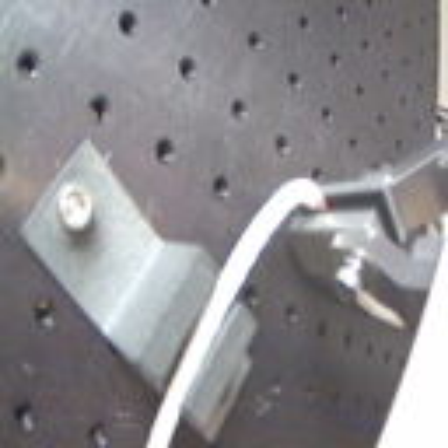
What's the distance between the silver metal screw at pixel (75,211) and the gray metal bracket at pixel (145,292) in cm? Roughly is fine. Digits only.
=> 3
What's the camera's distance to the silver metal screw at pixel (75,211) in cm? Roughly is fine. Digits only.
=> 9
